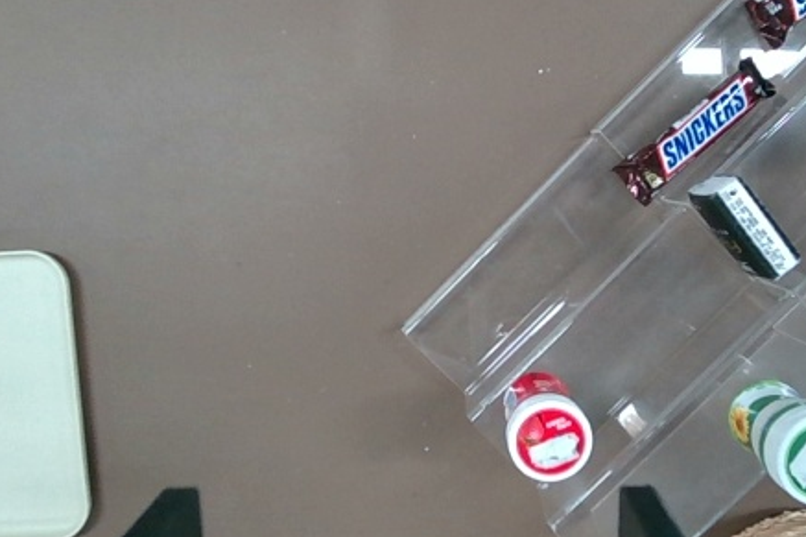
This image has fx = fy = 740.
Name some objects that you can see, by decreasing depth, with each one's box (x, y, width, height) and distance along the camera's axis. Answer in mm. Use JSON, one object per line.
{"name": "chocolate candy bar", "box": [612, 57, 163, 148], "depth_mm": 538}
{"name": "chocolate candy bar", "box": [690, 175, 110, 104], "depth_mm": 459}
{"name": "white red round container", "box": [504, 371, 90, 112], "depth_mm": 418}

